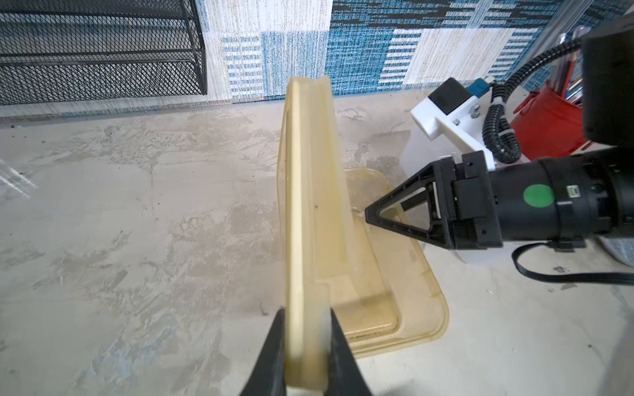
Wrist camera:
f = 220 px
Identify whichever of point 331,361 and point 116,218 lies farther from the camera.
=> point 116,218
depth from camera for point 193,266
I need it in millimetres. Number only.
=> 245
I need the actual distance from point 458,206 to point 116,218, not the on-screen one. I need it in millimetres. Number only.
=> 363
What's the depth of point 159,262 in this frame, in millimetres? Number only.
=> 246
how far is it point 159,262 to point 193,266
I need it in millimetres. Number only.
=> 38
